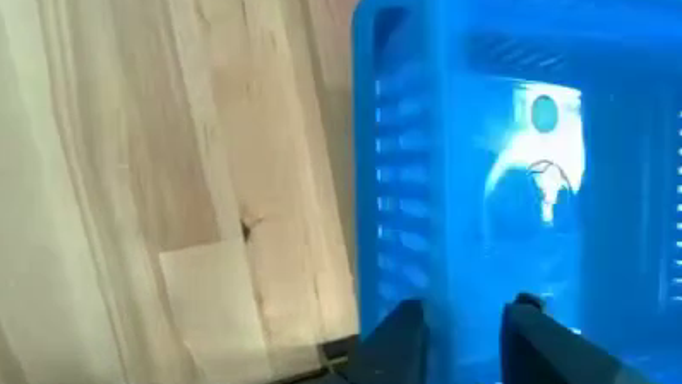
The Euclidean distance from the gripper fingertips to the blue basket at (605, 107) is 5.1 inches.
